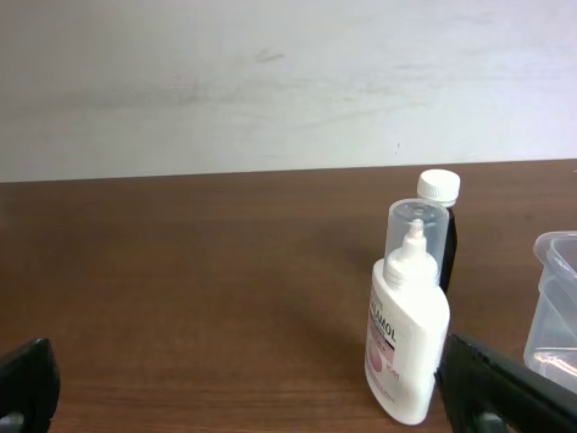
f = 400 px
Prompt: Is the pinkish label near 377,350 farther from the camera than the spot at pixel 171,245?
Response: nope

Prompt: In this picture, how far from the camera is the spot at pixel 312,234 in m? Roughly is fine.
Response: 0.47

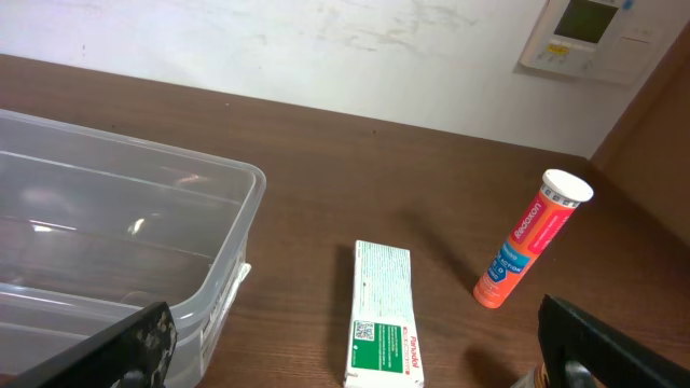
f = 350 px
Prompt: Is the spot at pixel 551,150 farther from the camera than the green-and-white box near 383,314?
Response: yep

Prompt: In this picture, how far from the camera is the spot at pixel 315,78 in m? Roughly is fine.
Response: 0.57

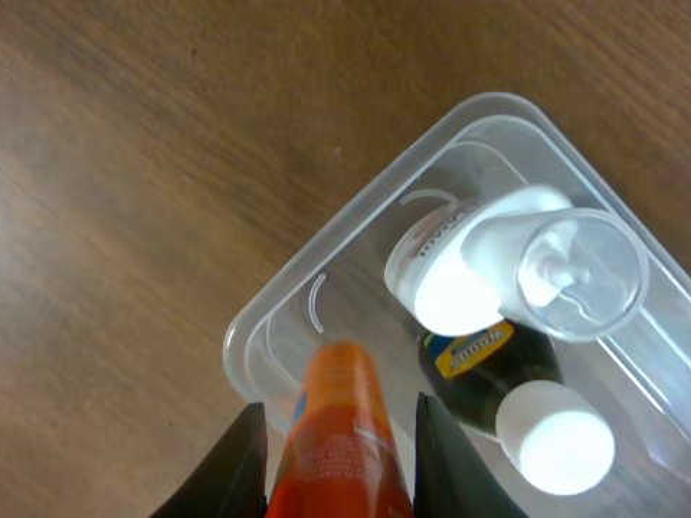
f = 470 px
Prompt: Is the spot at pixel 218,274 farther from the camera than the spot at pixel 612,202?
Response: yep

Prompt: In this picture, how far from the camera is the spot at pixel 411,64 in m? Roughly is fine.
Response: 0.24

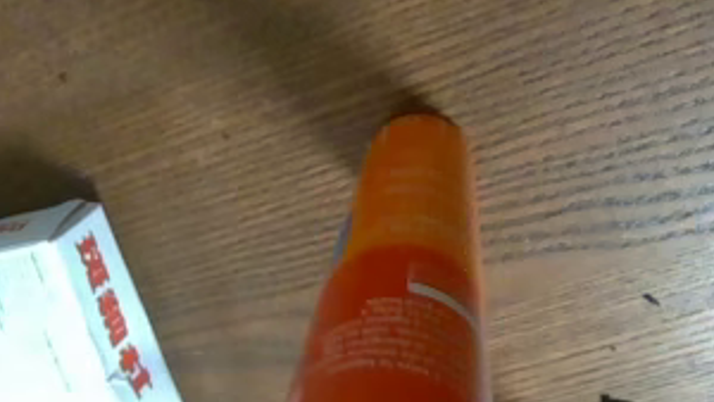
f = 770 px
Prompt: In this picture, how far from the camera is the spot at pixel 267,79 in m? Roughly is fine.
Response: 0.19

